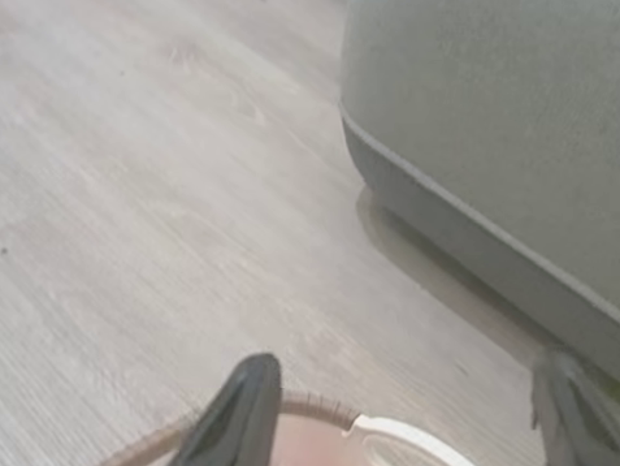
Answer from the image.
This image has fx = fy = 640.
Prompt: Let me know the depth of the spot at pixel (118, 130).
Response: Approximately 76.0 centimeters.

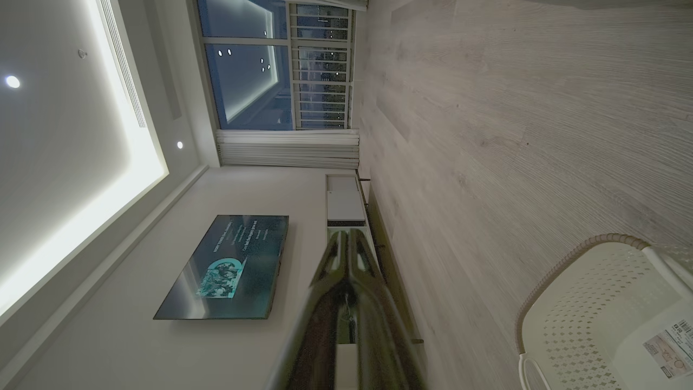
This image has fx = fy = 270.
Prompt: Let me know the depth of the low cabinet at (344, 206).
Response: Approximately 240.0 centimeters.

